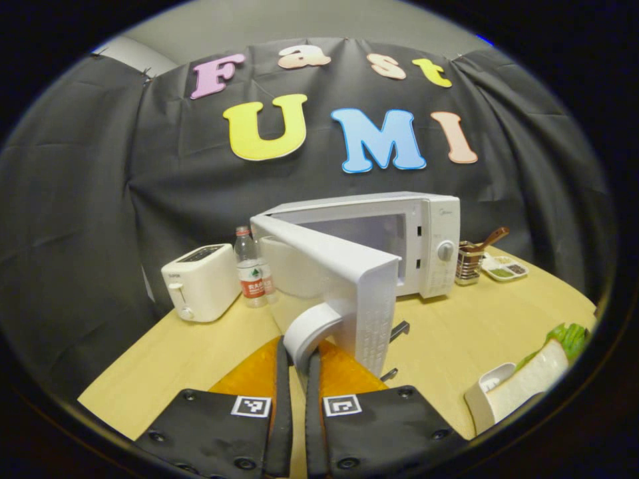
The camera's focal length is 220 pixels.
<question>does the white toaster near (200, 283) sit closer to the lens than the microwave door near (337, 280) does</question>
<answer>No</answer>
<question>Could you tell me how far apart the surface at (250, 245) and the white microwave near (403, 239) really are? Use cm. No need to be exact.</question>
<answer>39 cm</answer>
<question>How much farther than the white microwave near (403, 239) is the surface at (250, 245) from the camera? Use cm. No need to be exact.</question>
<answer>9 cm</answer>
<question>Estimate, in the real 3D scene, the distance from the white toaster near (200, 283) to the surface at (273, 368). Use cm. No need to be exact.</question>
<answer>44 cm</answer>
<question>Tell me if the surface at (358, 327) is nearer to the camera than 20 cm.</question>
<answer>Yes</answer>
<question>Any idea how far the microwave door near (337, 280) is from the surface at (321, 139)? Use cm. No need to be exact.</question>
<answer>79 cm</answer>
